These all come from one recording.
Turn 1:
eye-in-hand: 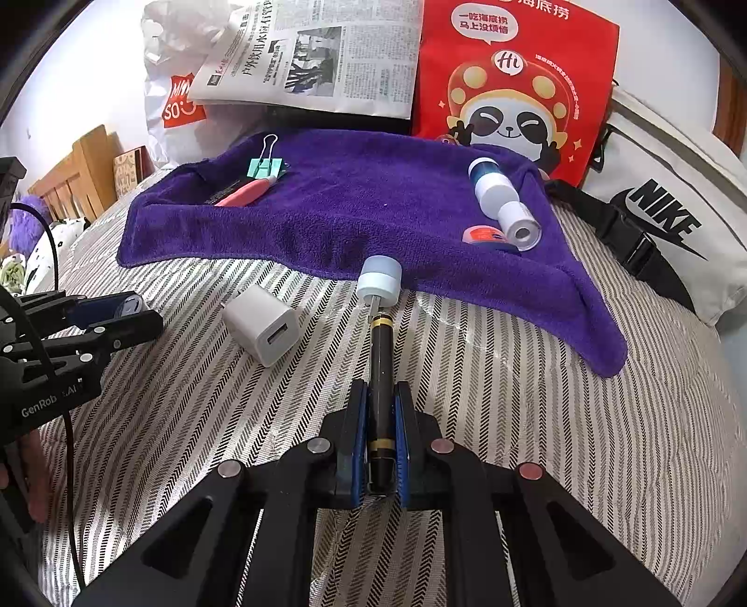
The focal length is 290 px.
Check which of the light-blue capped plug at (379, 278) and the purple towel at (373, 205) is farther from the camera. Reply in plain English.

Looking at the light-blue capped plug at (379, 278) and the purple towel at (373, 205), the one further back is the purple towel.

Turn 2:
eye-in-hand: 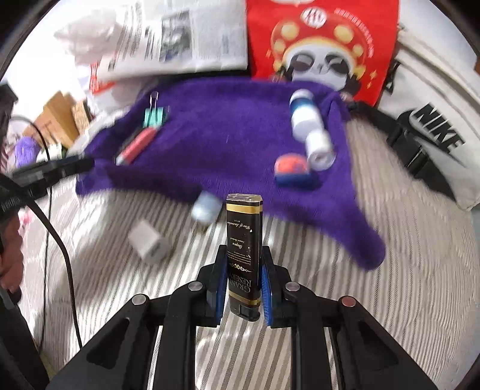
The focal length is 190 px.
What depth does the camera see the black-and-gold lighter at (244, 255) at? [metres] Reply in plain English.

The distance between the lens and the black-and-gold lighter at (244, 255) is 0.099 m.

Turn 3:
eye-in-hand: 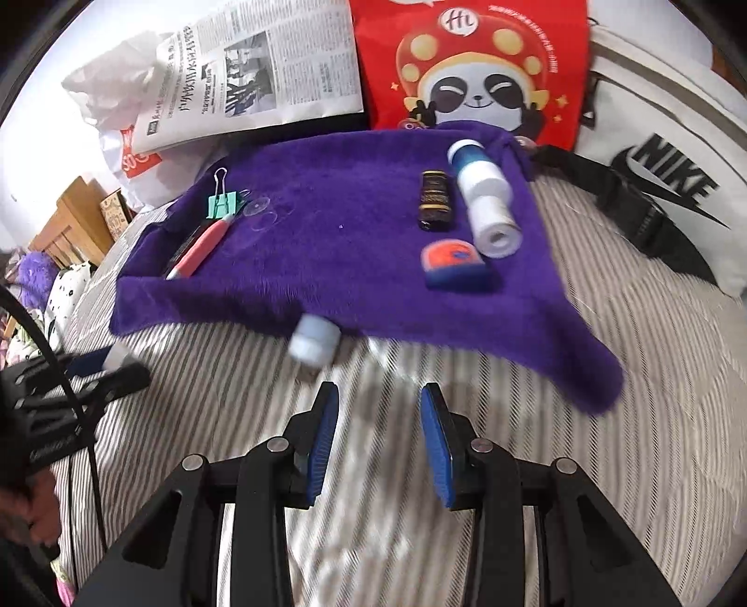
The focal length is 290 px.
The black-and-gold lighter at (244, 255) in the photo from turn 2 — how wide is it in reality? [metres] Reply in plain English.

Side to side, the width of the black-and-gold lighter at (244, 255) in the photo from turn 2 is about 0.019 m.

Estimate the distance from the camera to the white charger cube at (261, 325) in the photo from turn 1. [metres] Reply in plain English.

Seen from the camera, the white charger cube at (261, 325) in the photo from turn 1 lies at a depth of 0.120 m.

